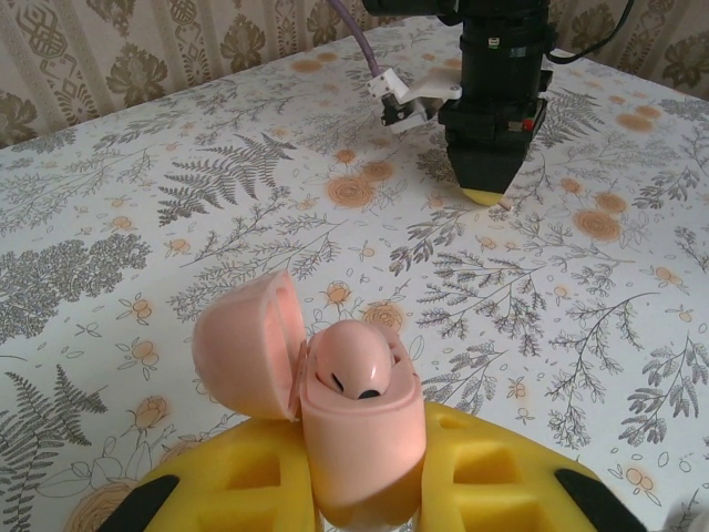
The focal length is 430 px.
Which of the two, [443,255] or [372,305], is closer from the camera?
[372,305]

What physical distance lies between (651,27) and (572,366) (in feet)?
1.897

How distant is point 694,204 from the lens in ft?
1.325

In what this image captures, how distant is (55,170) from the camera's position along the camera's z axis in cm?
39.6

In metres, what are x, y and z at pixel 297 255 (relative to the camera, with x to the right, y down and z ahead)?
(-0.047, -0.009, 0.337)

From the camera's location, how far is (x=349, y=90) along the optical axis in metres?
0.526

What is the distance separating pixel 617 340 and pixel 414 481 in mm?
288

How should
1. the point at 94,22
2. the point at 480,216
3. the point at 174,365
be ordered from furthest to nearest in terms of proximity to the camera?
the point at 94,22, the point at 480,216, the point at 174,365

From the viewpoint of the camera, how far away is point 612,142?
18.66 inches

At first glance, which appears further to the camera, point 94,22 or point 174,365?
point 94,22

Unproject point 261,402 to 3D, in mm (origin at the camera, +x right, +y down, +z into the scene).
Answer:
(-15, 21, 66)

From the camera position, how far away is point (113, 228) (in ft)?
1.141

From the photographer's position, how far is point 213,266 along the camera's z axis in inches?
12.83

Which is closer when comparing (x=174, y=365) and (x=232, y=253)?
(x=174, y=365)

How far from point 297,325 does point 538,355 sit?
9.50 inches

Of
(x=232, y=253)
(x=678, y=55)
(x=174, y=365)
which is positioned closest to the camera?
(x=174, y=365)

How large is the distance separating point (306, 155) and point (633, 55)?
53.9 cm

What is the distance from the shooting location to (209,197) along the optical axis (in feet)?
1.244

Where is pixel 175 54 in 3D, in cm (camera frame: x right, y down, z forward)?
(-21.1, -24.5, 49.4)

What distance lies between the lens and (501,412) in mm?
258

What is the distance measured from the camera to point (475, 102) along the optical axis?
319 mm

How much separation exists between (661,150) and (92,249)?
567mm

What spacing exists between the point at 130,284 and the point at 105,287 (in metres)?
0.016
